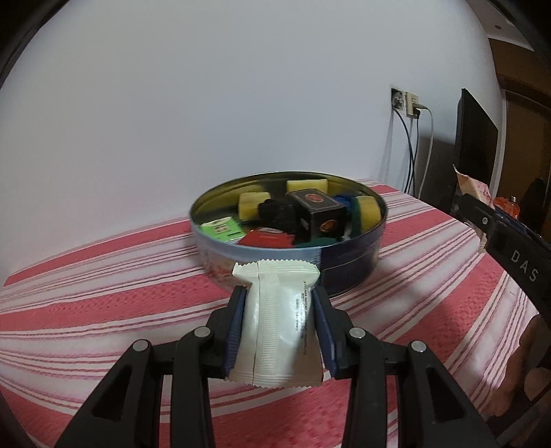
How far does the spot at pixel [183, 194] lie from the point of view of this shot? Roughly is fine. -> 40 centimeters
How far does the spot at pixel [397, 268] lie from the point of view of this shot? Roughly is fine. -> 23 centimeters
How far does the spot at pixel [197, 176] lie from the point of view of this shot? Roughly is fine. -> 39 centimeters
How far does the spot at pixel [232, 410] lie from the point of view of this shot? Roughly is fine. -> 11 centimeters
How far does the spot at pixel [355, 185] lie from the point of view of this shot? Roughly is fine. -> 32 centimeters
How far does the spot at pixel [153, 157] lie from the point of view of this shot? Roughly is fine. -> 34 centimeters
